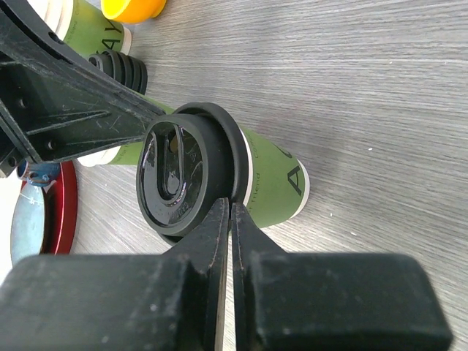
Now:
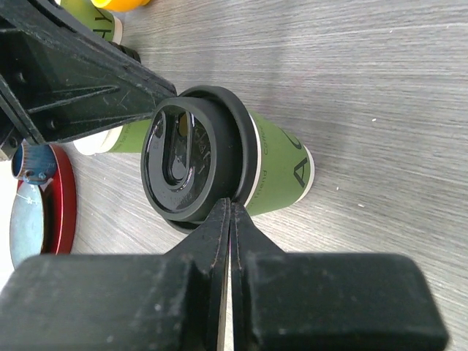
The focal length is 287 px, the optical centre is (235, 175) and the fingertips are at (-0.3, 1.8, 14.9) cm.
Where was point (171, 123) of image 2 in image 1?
[162, 142]
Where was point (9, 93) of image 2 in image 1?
[9, 118]
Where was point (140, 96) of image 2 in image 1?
[130, 121]
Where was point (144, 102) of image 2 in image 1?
[134, 126]
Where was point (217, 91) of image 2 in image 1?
[208, 107]
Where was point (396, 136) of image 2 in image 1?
[391, 167]
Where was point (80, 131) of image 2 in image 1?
[75, 152]
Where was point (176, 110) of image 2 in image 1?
[166, 129]
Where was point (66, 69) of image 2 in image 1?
[61, 95]
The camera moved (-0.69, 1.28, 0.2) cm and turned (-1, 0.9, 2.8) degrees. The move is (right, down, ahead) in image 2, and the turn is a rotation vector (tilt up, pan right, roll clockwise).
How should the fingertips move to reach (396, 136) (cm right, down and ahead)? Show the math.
Same point in image 1: (391, 167)
Lens distortion: small
Corrected for the turn = (391, 167) rotated by (1, -0.9, -2.8) degrees = (385, 155)
Disparity in y = 155 - 136 = 19 px
Pixels from centre = 155 - 175 = -20 px
Depth = (focal length × move down - pixels from centre × move ahead) / disparity = (287 × 1.28 - (-20) × 0.2) / 19 = (367.36 - (-4)) / 19 = 371.36 / 19 = 19.5 cm
Right of the camera ≈ 11.1 cm
Down from the camera ≈ -2.7 cm
Offset = (right, down, depth) - fingertips = (11.1, -2.7, 19.5) - (-0.3, 1.8, 14.9) = (11.4, -4.5, 4.6) cm
If I closed now, would that point be between the fingertips? no
